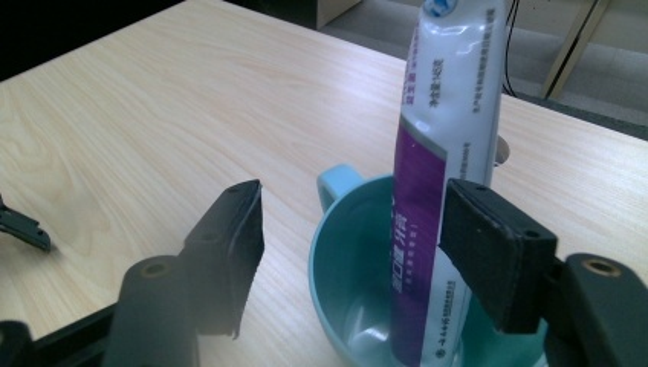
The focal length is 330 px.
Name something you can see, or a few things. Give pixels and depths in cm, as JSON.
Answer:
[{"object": "teal mug", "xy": [359, 306], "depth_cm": 19.2}, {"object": "tube", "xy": [445, 153], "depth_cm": 12.1}]

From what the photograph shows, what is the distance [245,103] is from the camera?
1.203 feet

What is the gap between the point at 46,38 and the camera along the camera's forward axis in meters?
0.699

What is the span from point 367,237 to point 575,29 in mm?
1307

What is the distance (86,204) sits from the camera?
11.51 inches

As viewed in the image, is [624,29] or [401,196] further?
[624,29]

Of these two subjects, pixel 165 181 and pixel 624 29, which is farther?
pixel 624 29

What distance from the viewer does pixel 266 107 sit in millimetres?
357

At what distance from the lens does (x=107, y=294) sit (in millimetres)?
233

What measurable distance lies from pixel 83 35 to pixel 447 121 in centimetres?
90.0

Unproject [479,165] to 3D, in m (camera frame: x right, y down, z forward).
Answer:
(0.057, -0.006, 0.121)

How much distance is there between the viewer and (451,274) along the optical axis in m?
0.124

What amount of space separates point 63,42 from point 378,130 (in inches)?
30.70

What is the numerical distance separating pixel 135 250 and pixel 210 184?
0.078m

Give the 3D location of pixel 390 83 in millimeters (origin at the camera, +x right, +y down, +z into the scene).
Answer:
(73, -109, 363)

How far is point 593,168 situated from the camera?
26.3 cm

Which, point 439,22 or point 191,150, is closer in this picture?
point 439,22

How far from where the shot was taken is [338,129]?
0.324 metres
